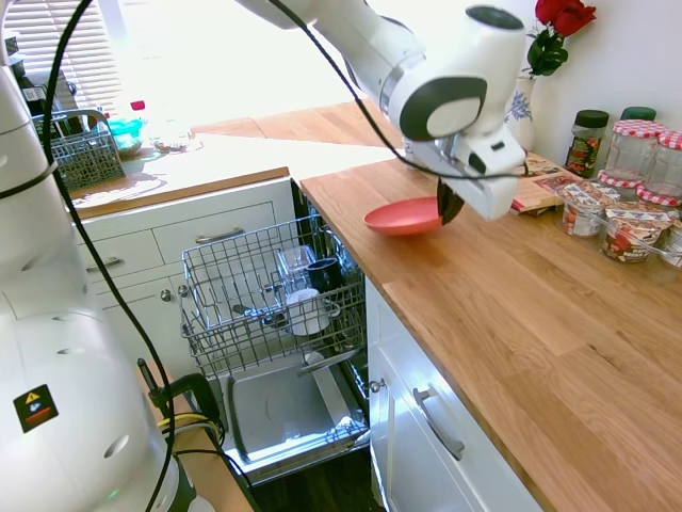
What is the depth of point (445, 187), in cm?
67.2
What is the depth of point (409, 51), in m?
0.472
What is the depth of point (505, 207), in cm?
58.9
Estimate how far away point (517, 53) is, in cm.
47.0
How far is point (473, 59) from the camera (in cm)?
45.6
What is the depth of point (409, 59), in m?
0.465
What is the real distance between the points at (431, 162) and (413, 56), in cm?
22.5
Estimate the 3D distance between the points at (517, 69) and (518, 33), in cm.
4.4
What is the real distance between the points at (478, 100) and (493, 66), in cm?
3.9
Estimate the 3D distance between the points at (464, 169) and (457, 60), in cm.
18.3
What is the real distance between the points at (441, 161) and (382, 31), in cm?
21.6
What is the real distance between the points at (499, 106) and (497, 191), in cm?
10.9
